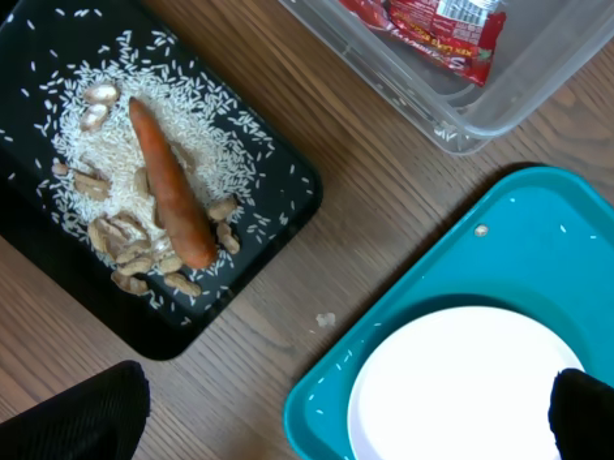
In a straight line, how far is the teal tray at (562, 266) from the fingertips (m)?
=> 0.274 metres
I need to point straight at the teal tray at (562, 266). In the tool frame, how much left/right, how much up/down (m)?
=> right 0.159 metres, down 0.088 metres
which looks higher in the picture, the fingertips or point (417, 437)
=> the fingertips
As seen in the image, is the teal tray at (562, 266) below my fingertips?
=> no
